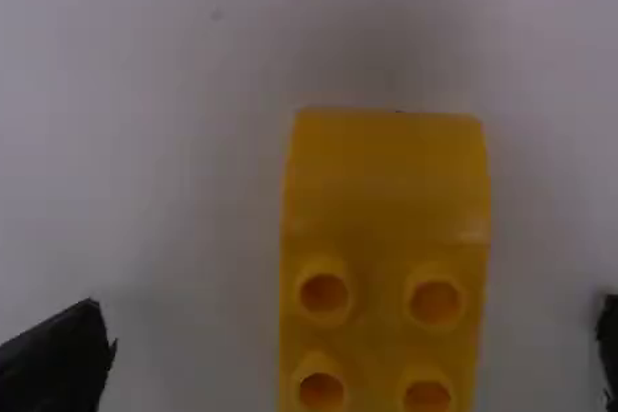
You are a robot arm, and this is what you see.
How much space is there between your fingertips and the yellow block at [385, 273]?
2.5 cm in a straight line.
